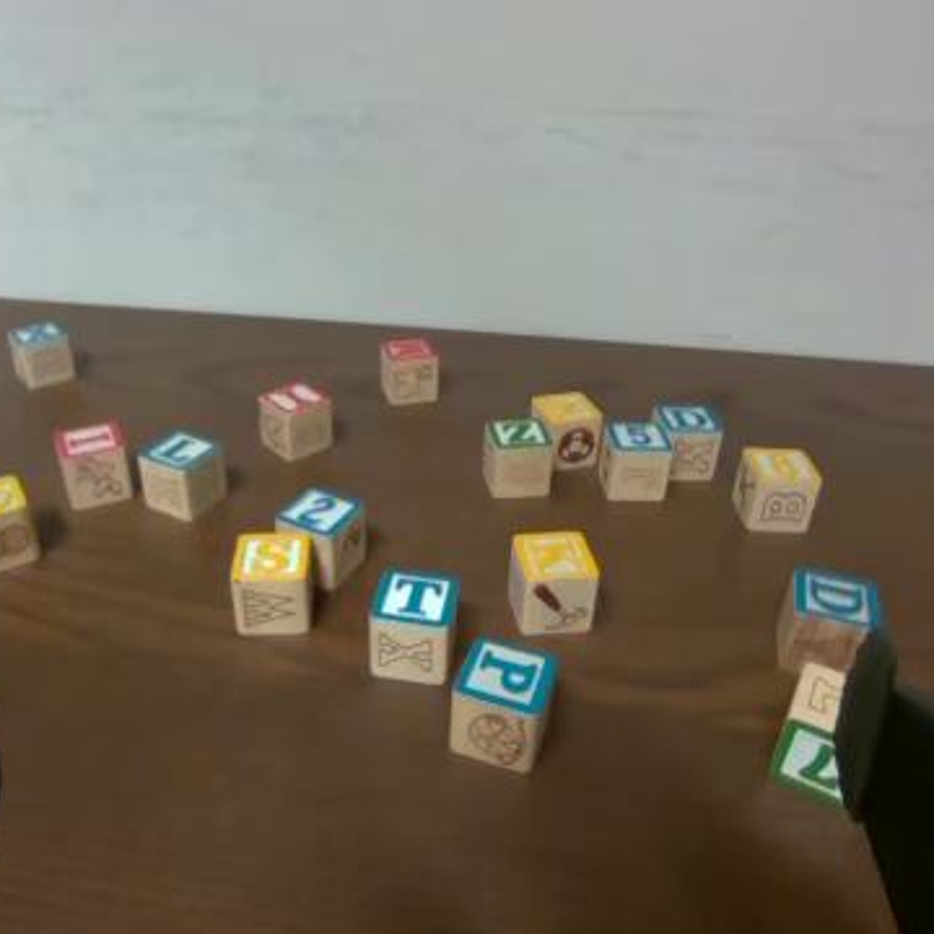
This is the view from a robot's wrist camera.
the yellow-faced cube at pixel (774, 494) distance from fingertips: 0.355 metres
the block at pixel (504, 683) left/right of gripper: right
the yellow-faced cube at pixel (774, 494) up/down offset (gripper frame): down 0.110 metres
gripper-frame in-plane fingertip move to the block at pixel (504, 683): right 0.030 metres, down 0.112 metres
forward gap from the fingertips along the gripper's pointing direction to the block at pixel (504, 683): 0.154 metres
